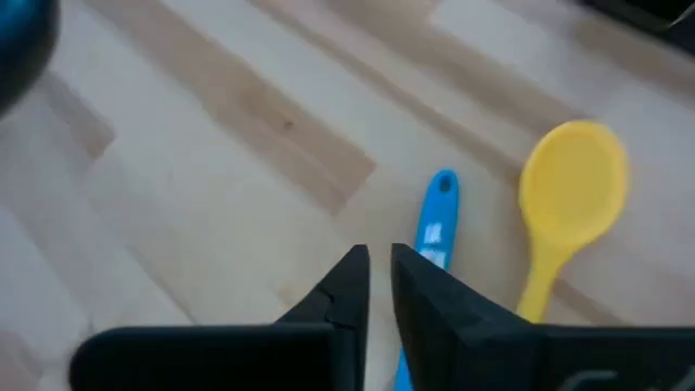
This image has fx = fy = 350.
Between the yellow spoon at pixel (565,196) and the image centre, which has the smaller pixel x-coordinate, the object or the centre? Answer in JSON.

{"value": "the centre"}

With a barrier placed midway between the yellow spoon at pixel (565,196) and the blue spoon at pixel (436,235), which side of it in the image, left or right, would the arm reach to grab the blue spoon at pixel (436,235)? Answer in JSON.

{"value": "left"}

